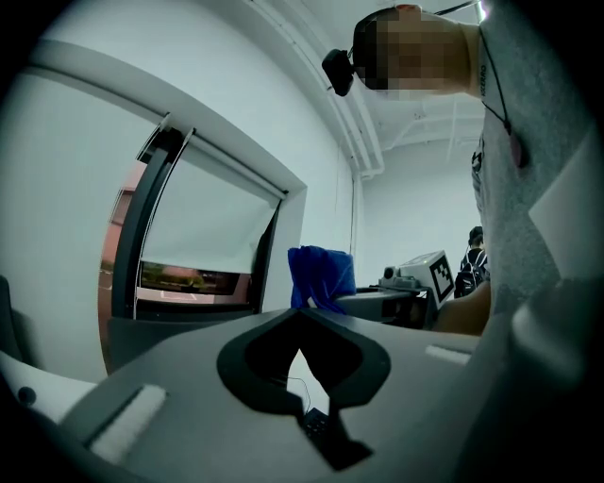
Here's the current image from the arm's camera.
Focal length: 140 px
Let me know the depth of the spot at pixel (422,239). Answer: 1.42 m
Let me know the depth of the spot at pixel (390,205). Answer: 1.74 m
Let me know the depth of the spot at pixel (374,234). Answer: 1.79 m
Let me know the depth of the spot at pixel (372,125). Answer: 1.20 m
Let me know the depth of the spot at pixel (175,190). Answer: 0.52 m
